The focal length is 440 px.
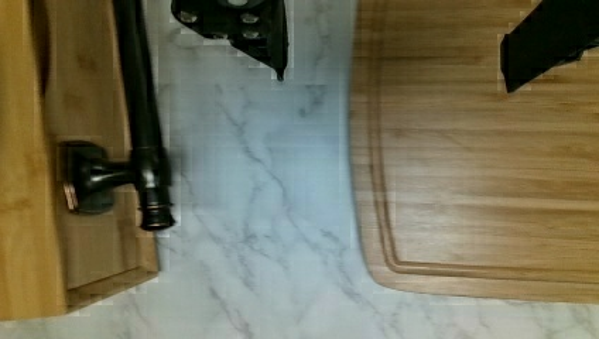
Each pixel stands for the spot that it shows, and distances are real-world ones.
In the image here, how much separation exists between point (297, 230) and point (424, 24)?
0.200 metres

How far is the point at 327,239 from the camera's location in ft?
1.225

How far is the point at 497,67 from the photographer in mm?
344

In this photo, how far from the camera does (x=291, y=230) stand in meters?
0.378

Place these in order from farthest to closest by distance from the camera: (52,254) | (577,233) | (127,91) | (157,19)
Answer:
(157,19)
(577,233)
(127,91)
(52,254)

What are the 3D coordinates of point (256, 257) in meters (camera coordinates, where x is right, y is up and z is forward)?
(-0.043, -0.081, 0.382)

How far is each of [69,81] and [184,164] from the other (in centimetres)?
11.6

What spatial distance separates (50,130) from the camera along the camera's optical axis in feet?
0.925

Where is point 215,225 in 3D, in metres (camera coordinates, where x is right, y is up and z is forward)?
(-0.080, -0.054, 0.388)

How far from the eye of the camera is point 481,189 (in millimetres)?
343

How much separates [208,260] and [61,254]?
5.43 inches

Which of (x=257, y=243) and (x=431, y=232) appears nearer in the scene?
(x=431, y=232)

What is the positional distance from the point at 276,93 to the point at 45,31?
17.6 cm

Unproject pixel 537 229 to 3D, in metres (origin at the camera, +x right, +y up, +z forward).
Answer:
(0.178, -0.050, 0.337)

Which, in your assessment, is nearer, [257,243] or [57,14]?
[57,14]

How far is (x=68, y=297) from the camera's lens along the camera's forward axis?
0.890ft

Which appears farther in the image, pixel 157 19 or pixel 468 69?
pixel 157 19

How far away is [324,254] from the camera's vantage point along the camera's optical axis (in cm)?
37.4

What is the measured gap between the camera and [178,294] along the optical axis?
1.282ft

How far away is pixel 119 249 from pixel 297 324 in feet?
0.521

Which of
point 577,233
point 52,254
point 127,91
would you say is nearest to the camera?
point 52,254

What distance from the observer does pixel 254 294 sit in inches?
15.01

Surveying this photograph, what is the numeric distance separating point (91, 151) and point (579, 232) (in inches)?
14.44
